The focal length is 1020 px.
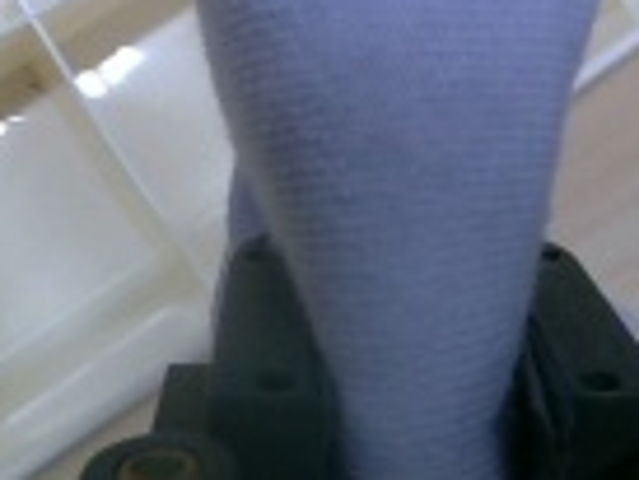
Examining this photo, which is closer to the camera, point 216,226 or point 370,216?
point 370,216

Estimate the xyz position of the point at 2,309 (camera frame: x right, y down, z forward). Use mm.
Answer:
(-74, 16, 235)

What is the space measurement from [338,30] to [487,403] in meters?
0.033

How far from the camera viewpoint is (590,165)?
0.932ft

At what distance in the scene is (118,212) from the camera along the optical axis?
0.242m

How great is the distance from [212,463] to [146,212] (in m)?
0.177

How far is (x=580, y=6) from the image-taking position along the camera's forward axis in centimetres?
7.9

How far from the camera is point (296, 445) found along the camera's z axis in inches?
3.00

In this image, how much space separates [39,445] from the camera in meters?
0.167

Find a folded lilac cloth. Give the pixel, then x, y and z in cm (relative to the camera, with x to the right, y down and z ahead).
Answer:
(403, 226), at (0.6, -0.1, 7.7)

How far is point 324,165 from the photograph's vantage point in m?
0.077

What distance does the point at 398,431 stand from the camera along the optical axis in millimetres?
82

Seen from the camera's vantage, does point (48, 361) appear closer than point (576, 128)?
Yes

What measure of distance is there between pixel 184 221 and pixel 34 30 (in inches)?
2.69

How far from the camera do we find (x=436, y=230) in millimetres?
78

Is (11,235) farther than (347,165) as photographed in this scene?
Yes

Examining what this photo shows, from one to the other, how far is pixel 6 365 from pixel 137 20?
88 mm

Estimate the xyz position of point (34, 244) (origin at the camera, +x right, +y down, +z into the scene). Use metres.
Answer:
(-0.067, 0.001, 0.237)
